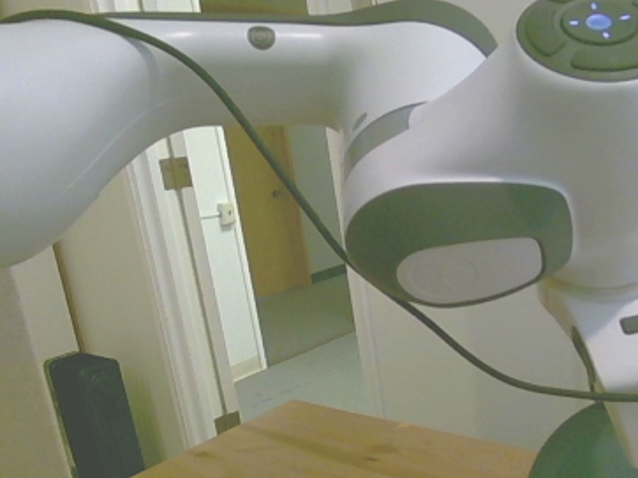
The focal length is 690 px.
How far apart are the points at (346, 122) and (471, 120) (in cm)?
10.0
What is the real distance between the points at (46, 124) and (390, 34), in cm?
18.1
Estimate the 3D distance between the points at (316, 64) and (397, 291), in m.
0.14
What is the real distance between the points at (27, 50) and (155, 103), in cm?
6.8
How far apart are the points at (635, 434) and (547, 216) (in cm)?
15.6
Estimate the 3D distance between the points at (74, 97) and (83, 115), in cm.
0.8
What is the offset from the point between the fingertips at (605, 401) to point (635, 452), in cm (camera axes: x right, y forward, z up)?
-3.1, -15.9, -1.2
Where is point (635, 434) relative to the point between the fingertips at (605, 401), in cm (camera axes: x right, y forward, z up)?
-3.6, -17.3, 0.1
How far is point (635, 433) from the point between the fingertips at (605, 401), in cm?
17.8
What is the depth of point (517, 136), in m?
0.30
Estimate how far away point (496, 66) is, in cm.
30.0
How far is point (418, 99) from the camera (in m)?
0.34
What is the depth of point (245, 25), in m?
0.37
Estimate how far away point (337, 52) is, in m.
0.38
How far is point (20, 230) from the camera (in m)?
0.31
